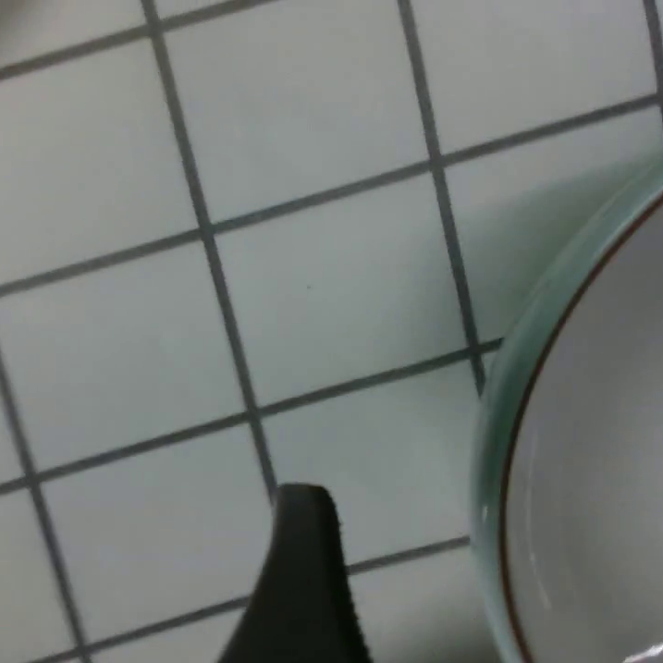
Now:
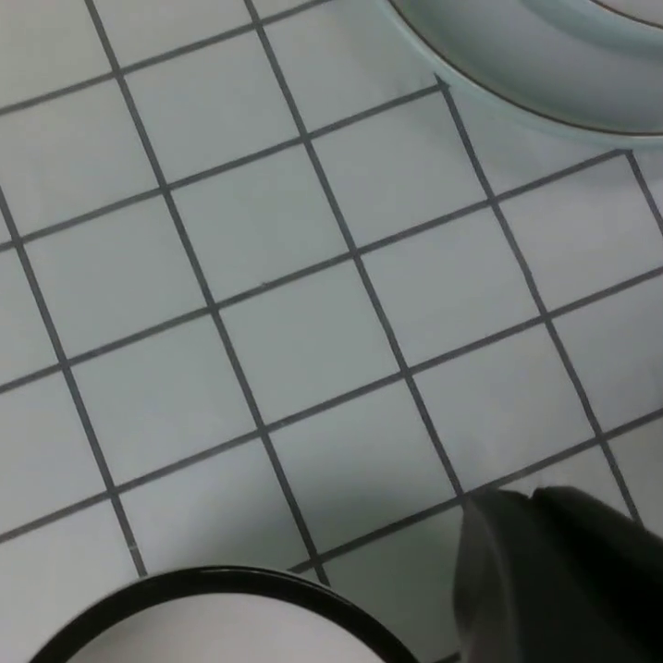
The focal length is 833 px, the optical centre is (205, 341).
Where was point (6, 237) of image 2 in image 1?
[190, 221]
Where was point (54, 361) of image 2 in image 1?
[239, 408]
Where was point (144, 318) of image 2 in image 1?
[373, 362]
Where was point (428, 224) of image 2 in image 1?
out of view
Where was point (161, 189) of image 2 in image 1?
[427, 169]
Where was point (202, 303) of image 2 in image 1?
[456, 348]
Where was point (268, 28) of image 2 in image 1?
out of view
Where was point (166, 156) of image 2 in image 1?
[444, 116]
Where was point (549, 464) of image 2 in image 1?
out of view
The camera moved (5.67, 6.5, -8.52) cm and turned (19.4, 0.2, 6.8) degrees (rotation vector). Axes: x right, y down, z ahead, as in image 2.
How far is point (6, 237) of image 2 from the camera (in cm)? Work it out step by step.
In image 1: (190, 221)
Lens distortion: small
With the camera's turn undone = (190, 221) rotated by (-19.4, -0.2, -6.8) degrees = (190, 508)
Parallax in y = 508 - 237 = 271 px
Pixels from centre = 508 - 341 = 167 px
Depth = (focal length × move down - pixels from centre × move ahead) / parallax = (833 × 6.5 - 167 × (-8.52)) / 271 = (5414.5 - (-1422.84)) / 271 = 6837.34 / 271 = 25.2 cm
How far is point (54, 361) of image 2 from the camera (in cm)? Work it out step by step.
In image 1: (239, 408)
Lens distortion: small
With the camera's turn undone = (239, 408) rotated by (-19.4, -0.2, -6.8) degrees = (265, 706)
Parallax in y = 706 - 361 = 345 px
Pixels from centre = 706 - 341 = 365 px
Depth = (focal length × move down - pixels from centre × move ahead) / parallax = (833 × 6.5 - 365 × (-8.52)) / 345 = (5414.5 - (-3109.8)) / 345 = 8524.3 / 345 = 24.7 cm
